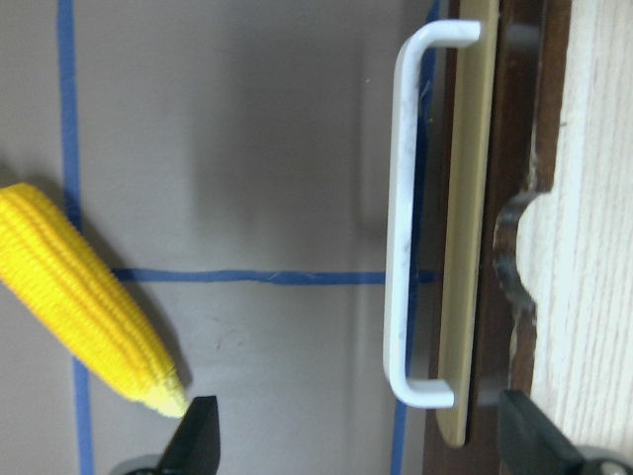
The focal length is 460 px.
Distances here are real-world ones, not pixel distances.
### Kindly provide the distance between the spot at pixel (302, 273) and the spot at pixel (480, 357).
~17.7 cm

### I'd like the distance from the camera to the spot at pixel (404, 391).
~20.4 cm

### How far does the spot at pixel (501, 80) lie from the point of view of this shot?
~16.0 cm

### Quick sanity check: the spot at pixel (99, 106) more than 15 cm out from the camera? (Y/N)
Y

